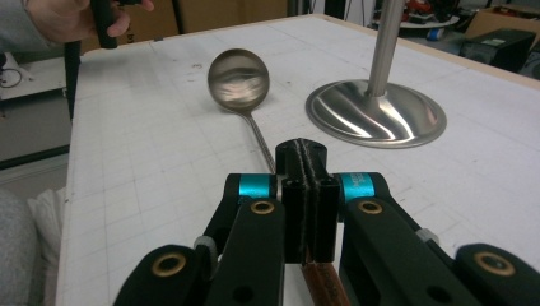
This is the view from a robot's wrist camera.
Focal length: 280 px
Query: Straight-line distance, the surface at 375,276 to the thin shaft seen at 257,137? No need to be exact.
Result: 212 mm
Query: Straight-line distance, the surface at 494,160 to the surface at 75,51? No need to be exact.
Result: 583 mm
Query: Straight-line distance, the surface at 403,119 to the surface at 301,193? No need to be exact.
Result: 236 mm
